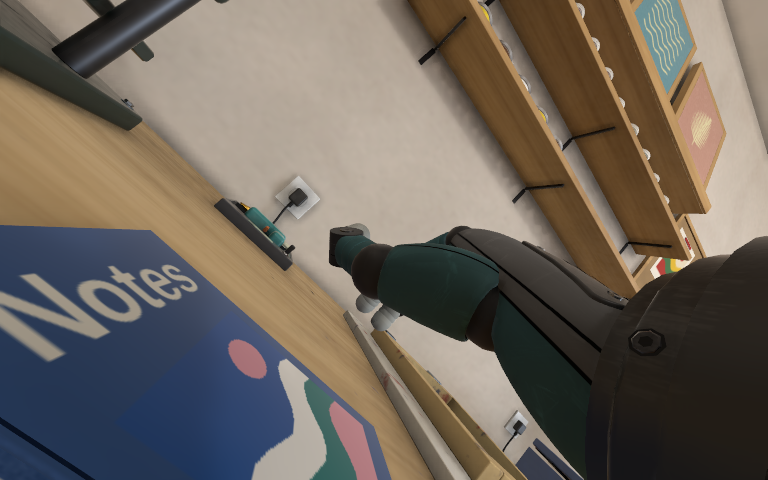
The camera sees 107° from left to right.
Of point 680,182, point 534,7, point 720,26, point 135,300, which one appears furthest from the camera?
point 720,26

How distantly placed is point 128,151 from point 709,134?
77.71 inches

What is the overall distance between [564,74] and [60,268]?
1.210 m

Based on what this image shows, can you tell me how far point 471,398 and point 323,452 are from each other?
1.086 m

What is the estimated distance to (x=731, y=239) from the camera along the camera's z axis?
149.9 centimetres

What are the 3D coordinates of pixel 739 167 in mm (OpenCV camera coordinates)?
(1806, -368, 1456)

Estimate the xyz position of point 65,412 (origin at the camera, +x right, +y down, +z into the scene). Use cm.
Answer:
(-6.7, 3.6, 6.0)

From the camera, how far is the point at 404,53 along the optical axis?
2.719ft

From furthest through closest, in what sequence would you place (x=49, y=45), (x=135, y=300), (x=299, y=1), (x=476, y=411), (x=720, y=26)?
(x=720, y=26) > (x=476, y=411) > (x=299, y=1) > (x=49, y=45) > (x=135, y=300)

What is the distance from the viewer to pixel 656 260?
1290 mm

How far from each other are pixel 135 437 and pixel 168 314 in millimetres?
58

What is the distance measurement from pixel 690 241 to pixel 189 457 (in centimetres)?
198.1

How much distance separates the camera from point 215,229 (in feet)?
1.251

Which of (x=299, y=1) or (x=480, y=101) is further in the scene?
(x=480, y=101)

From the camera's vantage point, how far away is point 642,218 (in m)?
1.101

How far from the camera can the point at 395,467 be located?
23.1 cm

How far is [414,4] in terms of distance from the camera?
2.639 ft

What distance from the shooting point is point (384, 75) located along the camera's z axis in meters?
0.816

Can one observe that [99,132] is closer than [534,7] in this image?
Yes

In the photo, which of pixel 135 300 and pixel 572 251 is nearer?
pixel 135 300

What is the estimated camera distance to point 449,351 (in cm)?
98.5

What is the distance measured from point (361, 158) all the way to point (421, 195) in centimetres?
21.7

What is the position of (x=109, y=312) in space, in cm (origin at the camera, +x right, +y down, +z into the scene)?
(-8.8, 2.3, 9.2)
